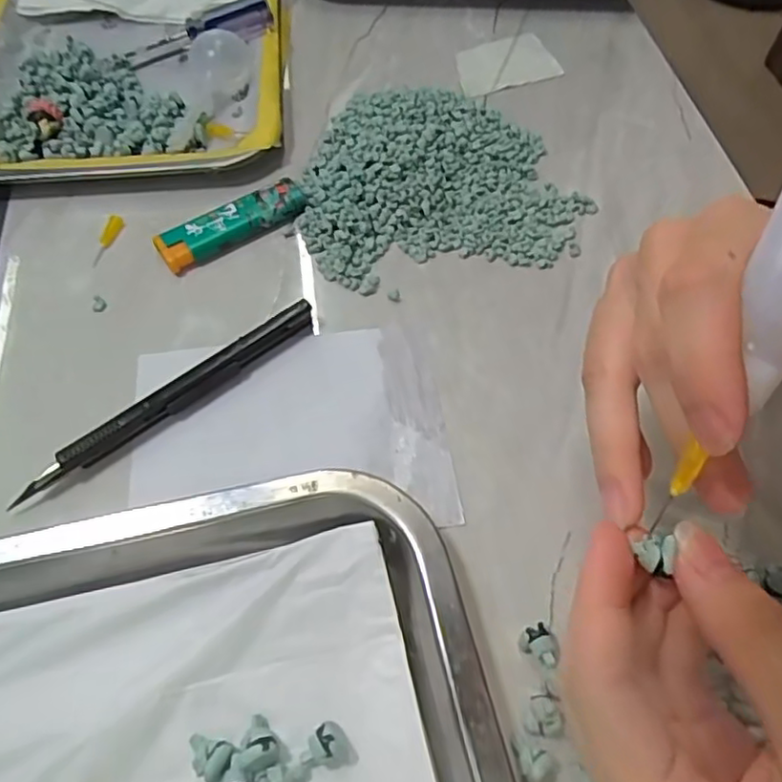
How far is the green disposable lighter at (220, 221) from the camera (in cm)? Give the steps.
Endpoints: (162, 259), (304, 192)
Actual size ≈ 8.2 cm
Size in the image = √((304 - 162)² + (259 - 192)²) = 157 px
Focal length ≈ 650 px
Depth = focal length × actual size / size in the image = 650 × 8.2 / 157 = 33.9 cm
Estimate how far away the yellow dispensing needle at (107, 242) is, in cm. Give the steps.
Endpoints: (121, 216), (93, 263)
Actual size ≈ 2.9 cm
Size in the image = √((121 - 93)² + (263 - 216)²) = 55 px
Depth = focal length × actual size / size in the image = 650 × 2.9 / 55 = 34.3 cm
